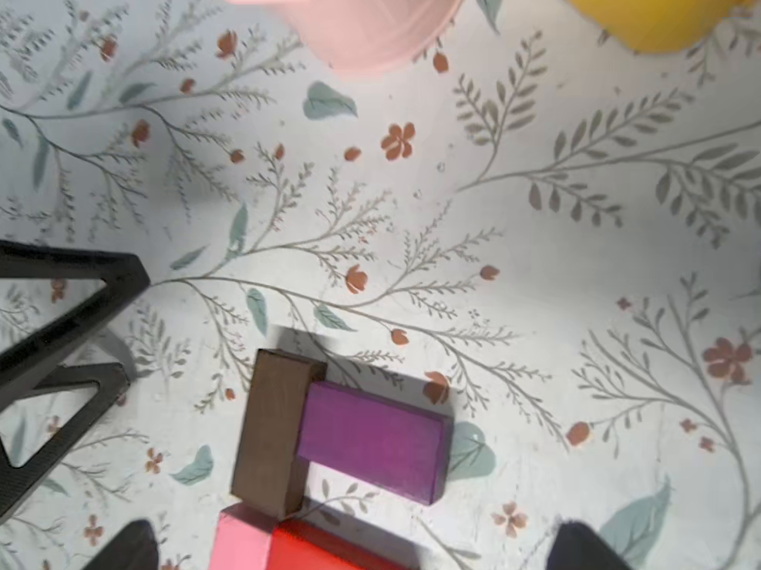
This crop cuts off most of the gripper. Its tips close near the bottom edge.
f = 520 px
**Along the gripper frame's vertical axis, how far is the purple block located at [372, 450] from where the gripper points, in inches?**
It's 2.5 inches down in the gripper's frame.

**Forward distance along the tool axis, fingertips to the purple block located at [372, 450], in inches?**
Something like 3.4 inches.

